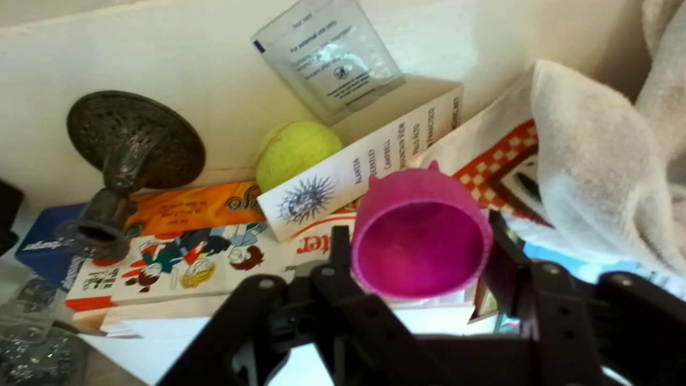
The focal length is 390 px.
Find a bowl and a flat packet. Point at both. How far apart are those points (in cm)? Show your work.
Bowl: pixel (418, 258), depth: about 18.0 cm
Flat packet: pixel (329, 59), depth: about 23.9 cm
Offset across the image: about 11.9 cm
Depth offset = 23.9 - 18.0 = 5.9 cm
Distance = sqrt(offset across the image^2 + depth offset^2) = sqrt(11.9^2 + 5.9^2) = 13.3 cm
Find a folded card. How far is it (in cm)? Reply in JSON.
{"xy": [370, 155], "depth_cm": 25.2}
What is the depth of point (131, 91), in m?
0.259
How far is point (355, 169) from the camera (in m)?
0.251
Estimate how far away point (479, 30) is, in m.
0.230
